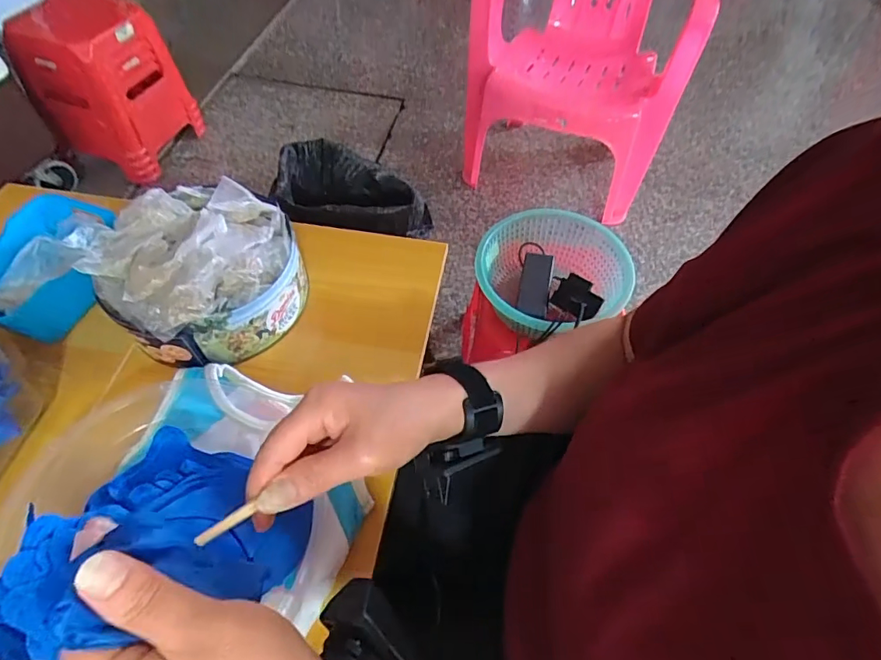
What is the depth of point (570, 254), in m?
0.768
